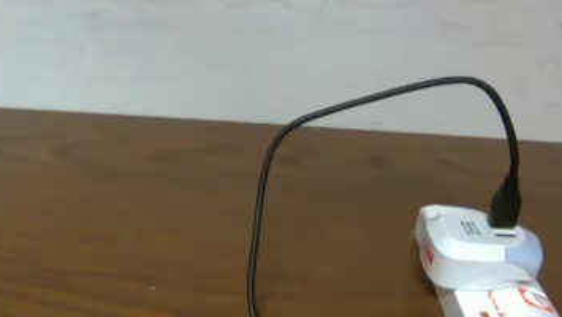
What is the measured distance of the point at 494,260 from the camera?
1.115 feet

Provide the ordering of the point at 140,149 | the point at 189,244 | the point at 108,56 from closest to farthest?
the point at 189,244 < the point at 140,149 < the point at 108,56

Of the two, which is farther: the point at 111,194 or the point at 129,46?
the point at 129,46

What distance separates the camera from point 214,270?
37.6 cm

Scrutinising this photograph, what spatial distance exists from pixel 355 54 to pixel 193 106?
0.193m

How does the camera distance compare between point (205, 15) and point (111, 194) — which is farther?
point (205, 15)

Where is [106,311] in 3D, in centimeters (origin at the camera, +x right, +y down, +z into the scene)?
(-11.7, 10.3, 33.0)

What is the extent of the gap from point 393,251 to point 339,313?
0.284ft

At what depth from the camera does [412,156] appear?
0.563 metres

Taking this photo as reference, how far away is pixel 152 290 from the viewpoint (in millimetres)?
351

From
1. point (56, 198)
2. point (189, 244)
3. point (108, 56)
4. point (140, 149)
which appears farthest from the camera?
point (108, 56)

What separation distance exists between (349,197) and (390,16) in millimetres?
210

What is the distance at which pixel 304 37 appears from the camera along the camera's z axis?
0.576 meters

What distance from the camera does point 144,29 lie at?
574 mm

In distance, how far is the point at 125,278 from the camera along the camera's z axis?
1.186 feet

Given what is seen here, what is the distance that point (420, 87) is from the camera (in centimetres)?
59.0

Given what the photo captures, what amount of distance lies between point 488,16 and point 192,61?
0.318 m

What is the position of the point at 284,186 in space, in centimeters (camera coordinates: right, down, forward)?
(0.2, 2.7, 49.3)

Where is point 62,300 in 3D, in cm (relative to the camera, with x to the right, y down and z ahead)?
(-15.1, 9.8, 33.7)

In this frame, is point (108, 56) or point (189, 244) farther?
point (108, 56)

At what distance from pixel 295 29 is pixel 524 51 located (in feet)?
0.803

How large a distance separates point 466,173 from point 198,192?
0.881 feet

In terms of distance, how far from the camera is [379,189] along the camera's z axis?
49.6 centimetres
